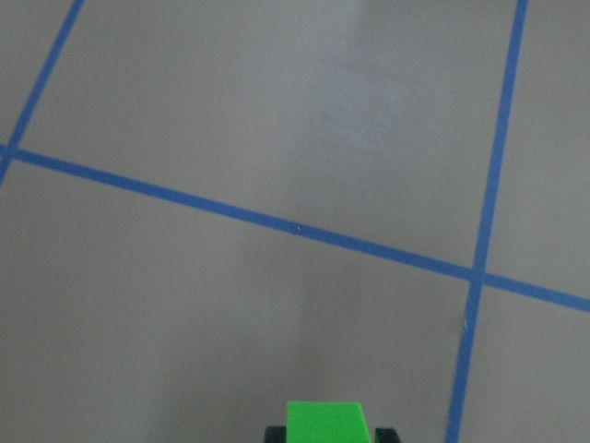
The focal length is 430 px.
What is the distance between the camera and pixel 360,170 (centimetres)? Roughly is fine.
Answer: 36 cm
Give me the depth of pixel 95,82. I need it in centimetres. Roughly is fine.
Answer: 38 cm
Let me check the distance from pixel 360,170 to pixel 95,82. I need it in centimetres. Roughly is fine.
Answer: 25 cm
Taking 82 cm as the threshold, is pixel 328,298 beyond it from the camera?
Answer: nope
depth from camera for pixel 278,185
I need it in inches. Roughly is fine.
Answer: 14 in
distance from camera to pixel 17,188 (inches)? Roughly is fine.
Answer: 14 in
